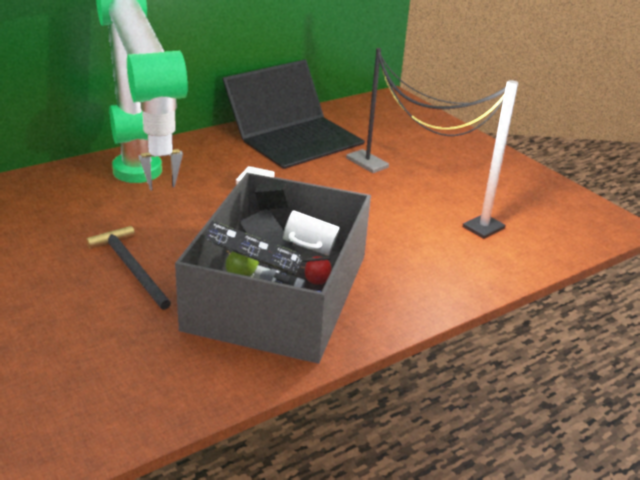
Prompt: Report the depth value at the laptop @ (285, 115). I need it in m.
Response: 2.43

Prompt: Report the depth value at the box @ (253, 247). I need it in m.
Response: 1.52

Prompt: Report the depth value at the mug @ (310, 233). I need it in m.
Response: 1.69

Prompt: Report the depth value at the hammer @ (130, 261). I need it in m.
Response: 1.76

